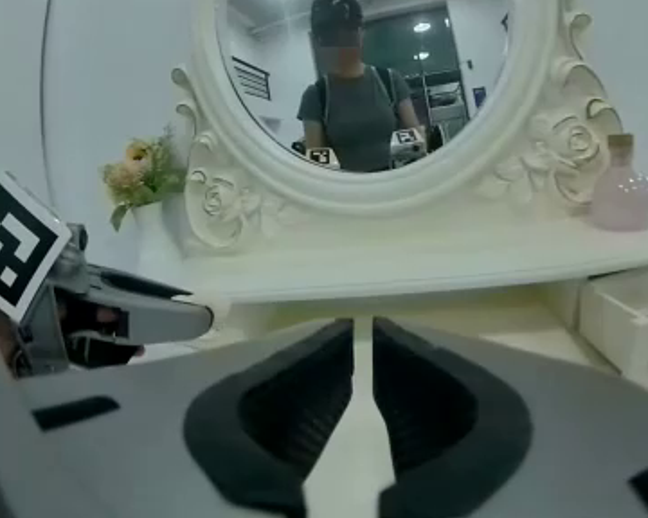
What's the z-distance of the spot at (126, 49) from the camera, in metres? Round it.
0.42 m

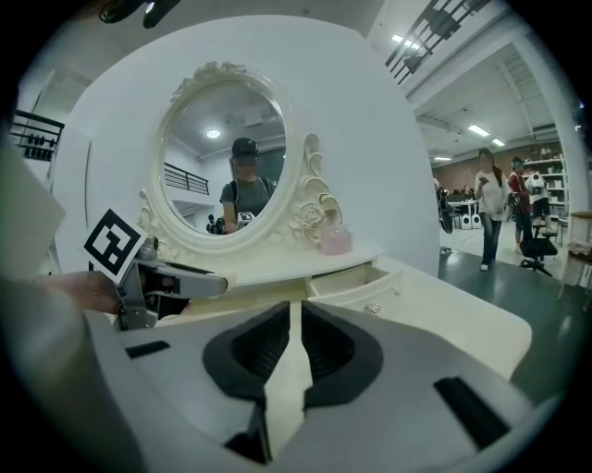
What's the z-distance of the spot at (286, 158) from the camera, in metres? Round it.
0.35 m

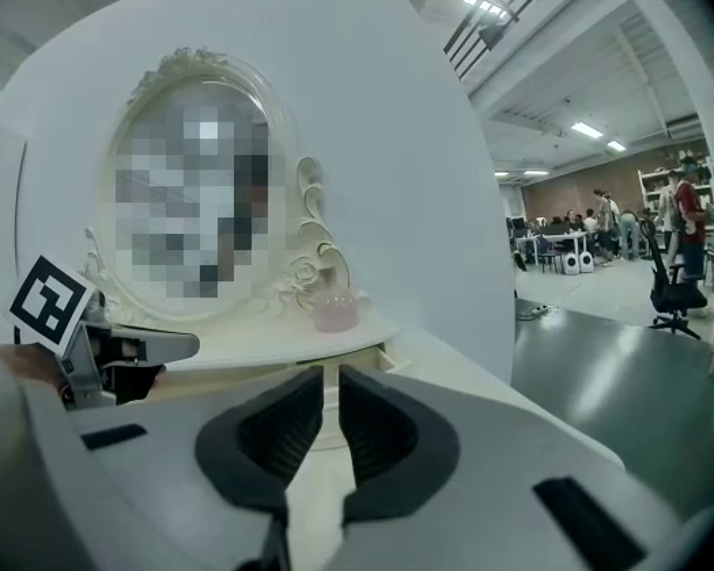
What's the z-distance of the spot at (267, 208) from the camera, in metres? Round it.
0.37 m

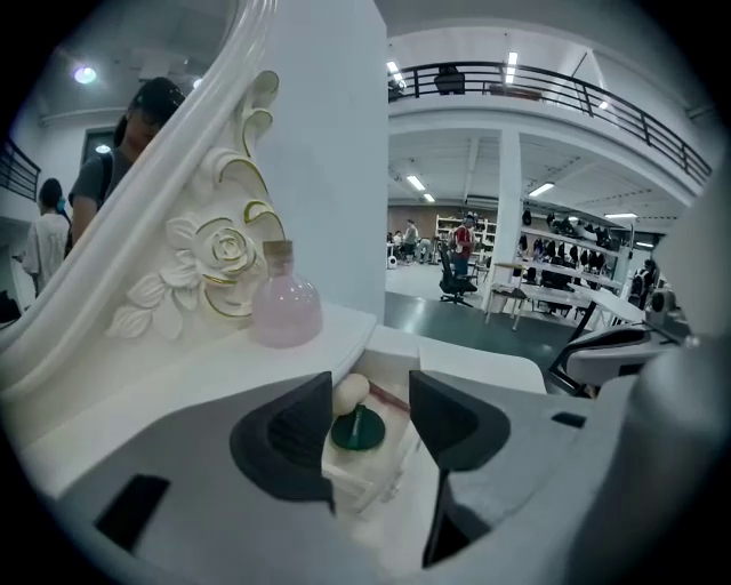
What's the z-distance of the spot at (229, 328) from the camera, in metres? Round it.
0.17 m

